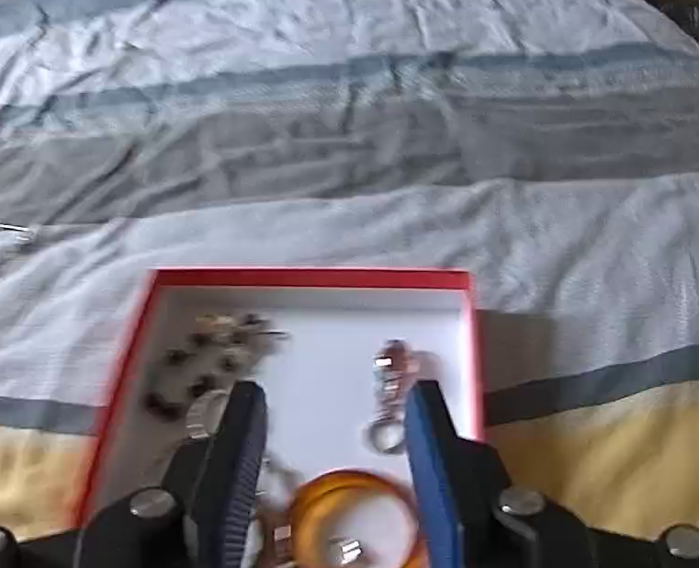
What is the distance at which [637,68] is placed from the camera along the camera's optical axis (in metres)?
0.56

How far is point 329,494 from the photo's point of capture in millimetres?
291

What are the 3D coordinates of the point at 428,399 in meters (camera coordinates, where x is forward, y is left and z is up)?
(0.116, -0.017, -0.024)

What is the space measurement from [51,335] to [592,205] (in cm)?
42.6

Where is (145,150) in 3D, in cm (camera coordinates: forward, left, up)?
(53.0, 20.5, 13.3)

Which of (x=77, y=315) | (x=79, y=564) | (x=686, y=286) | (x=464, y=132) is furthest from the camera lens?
(x=464, y=132)

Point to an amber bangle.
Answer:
(355,536)

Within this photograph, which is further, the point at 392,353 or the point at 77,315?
the point at 77,315

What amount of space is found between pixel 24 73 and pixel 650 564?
0.90 metres

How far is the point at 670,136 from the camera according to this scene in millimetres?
469

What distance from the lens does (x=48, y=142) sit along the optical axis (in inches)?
22.22

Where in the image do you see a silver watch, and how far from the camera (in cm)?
(392,375), 32.7 cm

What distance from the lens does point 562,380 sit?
0.32 metres

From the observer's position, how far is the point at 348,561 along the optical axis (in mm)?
267

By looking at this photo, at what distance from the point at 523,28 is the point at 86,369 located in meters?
0.65

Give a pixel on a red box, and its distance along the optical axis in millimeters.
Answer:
(132, 366), 326 millimeters

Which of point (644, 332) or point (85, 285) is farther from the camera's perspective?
point (85, 285)

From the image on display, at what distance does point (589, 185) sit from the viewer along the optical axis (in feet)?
1.41

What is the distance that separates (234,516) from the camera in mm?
81

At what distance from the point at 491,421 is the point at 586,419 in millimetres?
55
